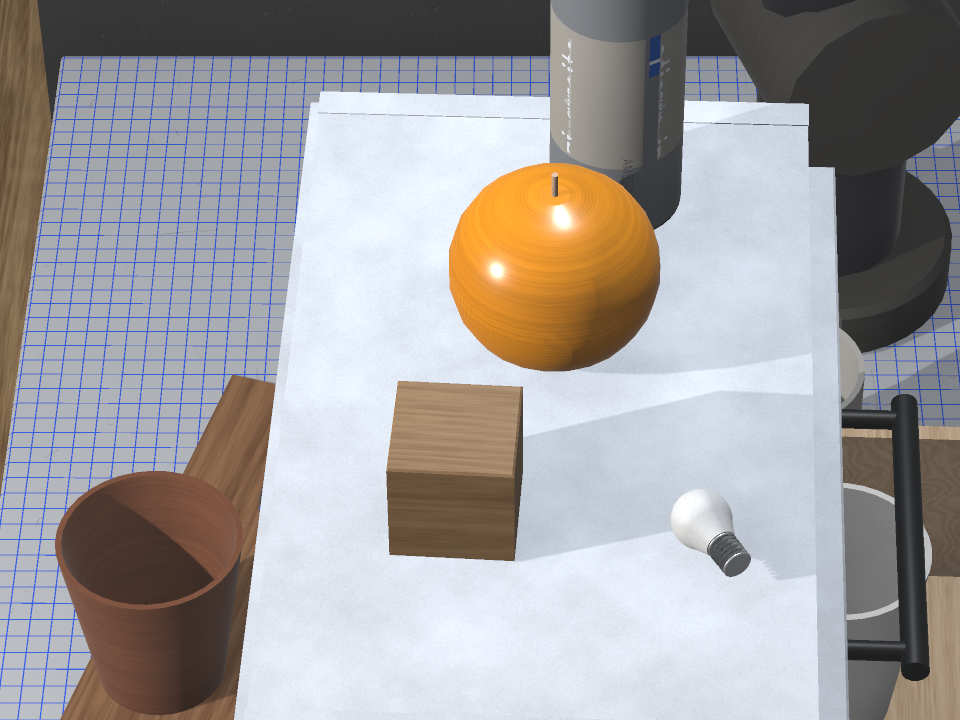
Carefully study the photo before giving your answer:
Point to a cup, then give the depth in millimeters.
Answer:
(147,564), 1875 millimeters

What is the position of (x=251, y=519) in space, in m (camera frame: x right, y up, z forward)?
(-0.118, -0.083, 1.950)

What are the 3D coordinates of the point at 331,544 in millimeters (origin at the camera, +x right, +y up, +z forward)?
(-55, -68, 1392)

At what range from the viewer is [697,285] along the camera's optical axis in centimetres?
148.9

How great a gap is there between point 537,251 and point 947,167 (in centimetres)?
78.0

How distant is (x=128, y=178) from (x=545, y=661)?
848 mm

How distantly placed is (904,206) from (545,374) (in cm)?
65.2

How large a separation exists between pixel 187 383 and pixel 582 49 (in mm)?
629

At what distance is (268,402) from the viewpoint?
2010 millimetres

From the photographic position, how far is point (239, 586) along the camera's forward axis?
1.917 m

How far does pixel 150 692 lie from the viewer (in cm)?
184.0

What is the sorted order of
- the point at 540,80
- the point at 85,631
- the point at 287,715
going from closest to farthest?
the point at 287,715 → the point at 85,631 → the point at 540,80

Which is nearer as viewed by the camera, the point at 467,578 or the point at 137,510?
the point at 467,578

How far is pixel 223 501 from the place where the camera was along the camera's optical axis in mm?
1830

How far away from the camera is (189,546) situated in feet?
6.119

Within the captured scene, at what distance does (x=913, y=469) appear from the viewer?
1.509 m

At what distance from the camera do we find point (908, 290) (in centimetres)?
201.9

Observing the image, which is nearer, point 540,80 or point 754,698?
point 754,698
